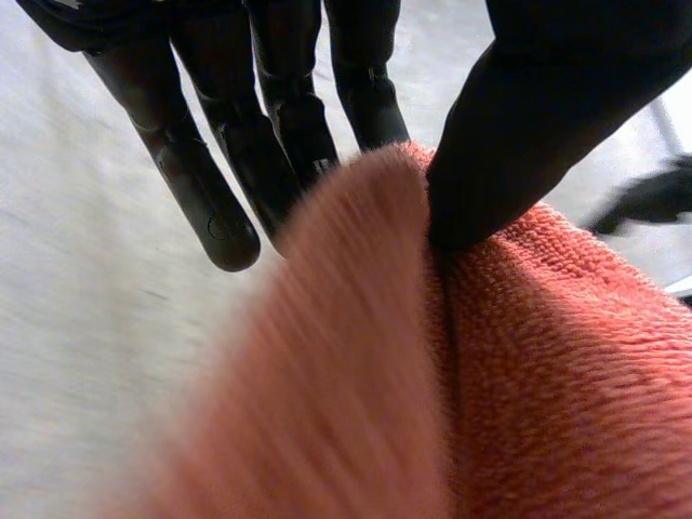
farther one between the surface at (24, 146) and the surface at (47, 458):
surface at (24, 146)
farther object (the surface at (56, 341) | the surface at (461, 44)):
surface at (461, 44)
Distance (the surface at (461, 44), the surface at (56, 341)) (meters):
1.28
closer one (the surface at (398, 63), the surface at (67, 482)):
surface at (67, 482)
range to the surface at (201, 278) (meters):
0.62
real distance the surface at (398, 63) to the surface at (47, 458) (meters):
1.05
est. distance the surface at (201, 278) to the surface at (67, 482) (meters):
0.29
